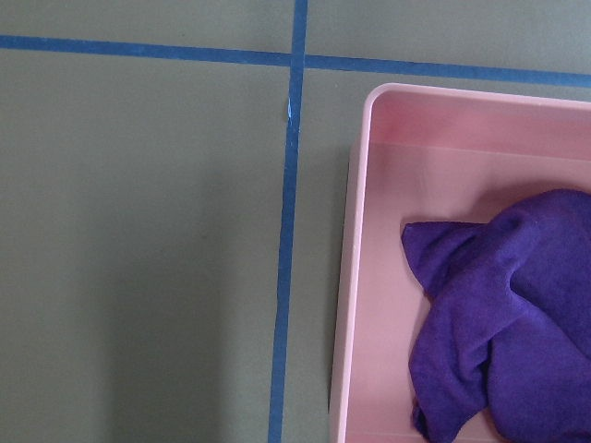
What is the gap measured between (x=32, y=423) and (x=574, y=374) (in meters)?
0.385

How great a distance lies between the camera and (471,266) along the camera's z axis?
28.2cm

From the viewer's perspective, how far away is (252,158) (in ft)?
1.067

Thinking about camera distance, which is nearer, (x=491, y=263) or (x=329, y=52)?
(x=491, y=263)

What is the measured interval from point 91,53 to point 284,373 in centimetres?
28.3

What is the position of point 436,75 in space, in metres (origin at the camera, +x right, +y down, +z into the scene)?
(0.108, -0.112, 0.329)

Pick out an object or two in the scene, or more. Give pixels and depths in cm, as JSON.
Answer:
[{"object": "purple cloth", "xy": [508, 305], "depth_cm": 26.9}, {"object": "pink bin", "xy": [355, 278], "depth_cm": 22.5}]

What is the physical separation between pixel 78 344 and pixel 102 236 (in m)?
0.084

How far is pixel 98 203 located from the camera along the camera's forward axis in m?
0.322

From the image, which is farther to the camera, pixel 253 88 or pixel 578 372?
pixel 253 88

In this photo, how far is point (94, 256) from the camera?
0.322m

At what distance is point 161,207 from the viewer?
32.4 cm

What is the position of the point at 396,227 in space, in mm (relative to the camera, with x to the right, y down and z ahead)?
(76, 6, 326)

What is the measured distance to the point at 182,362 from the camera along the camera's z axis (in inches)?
12.76

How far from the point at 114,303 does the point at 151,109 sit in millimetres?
149

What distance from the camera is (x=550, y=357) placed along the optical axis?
0.273m

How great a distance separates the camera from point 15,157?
1.050 feet
